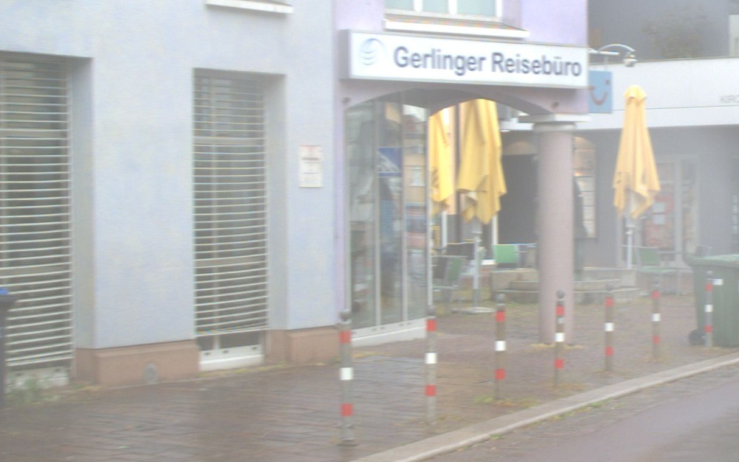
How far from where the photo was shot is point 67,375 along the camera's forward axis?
17.4m

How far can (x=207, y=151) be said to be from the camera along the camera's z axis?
62.3ft

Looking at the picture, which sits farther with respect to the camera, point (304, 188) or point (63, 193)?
point (304, 188)

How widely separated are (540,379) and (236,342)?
2964 mm

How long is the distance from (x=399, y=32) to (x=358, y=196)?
5.72 ft

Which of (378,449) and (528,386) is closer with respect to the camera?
(378,449)

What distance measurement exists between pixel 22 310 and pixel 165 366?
2597 millimetres

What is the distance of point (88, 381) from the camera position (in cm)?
1804

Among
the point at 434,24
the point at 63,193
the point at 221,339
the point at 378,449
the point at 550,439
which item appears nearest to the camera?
the point at 378,449

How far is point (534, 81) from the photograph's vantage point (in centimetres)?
2292

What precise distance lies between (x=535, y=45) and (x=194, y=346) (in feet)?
20.4

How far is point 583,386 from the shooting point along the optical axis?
18613 millimetres

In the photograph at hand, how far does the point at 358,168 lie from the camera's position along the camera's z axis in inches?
846

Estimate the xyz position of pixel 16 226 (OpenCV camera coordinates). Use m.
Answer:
(-2.90, -0.04, 17.22)

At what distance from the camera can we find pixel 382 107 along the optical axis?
23.7 m

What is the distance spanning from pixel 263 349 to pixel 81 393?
3.72 meters

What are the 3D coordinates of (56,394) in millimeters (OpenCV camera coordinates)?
(-2542, 1322, 17004)

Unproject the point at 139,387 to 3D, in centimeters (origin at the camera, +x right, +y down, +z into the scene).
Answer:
(-196, 133, 1784)

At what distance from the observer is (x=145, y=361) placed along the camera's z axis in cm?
1815

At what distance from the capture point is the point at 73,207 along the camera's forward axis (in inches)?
708

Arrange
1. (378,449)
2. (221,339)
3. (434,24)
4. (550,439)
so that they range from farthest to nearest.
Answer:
(434,24) → (221,339) → (550,439) → (378,449)

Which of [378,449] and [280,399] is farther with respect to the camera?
[280,399]

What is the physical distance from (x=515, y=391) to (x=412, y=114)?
7.65m
